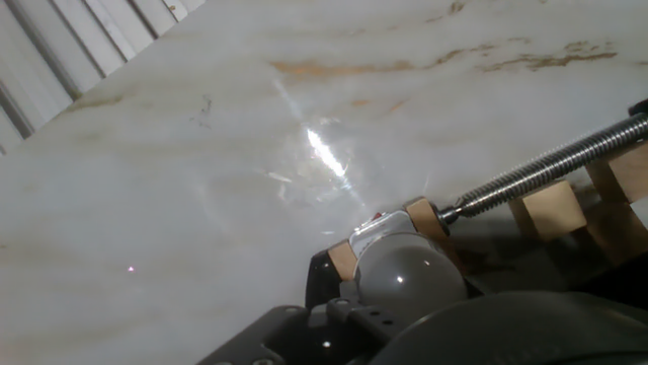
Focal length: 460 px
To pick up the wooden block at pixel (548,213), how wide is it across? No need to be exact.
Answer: approximately 4 cm
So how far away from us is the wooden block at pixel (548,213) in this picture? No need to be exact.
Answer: approximately 28 cm
